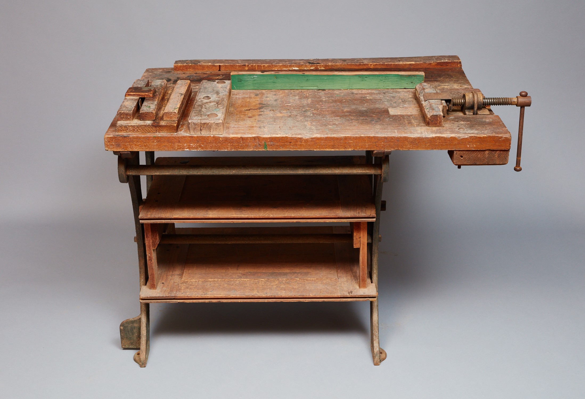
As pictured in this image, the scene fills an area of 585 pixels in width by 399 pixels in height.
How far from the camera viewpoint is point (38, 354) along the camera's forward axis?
12.7ft

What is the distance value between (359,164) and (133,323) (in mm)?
1463

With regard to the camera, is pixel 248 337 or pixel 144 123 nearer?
pixel 144 123

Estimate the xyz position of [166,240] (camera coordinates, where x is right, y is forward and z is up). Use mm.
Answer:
(-646, 3787, -212)

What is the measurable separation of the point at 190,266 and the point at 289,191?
27.4 inches

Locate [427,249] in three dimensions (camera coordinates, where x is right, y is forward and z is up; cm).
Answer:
(88, 482, -32)

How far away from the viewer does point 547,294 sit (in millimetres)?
4305

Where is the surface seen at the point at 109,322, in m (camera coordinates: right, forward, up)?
(-1.02, 4.12, -0.69)

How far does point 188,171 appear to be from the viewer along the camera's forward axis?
3.39 meters

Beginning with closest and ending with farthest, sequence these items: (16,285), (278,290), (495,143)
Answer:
(495,143) → (278,290) → (16,285)

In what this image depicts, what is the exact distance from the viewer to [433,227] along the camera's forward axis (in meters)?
5.03

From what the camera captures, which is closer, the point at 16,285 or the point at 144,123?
the point at 144,123

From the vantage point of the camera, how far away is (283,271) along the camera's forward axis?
3.91 meters

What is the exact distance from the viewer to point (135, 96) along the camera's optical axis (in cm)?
342

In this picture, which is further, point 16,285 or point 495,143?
point 16,285

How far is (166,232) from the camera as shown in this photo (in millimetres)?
4363

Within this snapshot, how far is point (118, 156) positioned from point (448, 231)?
252 cm

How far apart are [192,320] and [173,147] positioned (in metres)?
1.34

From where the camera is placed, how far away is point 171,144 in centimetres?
318

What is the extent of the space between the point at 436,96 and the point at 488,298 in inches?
55.8

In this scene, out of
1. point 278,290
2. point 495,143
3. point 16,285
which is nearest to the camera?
point 495,143

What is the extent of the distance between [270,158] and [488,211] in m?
1.90

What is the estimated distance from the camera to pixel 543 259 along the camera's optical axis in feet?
15.2
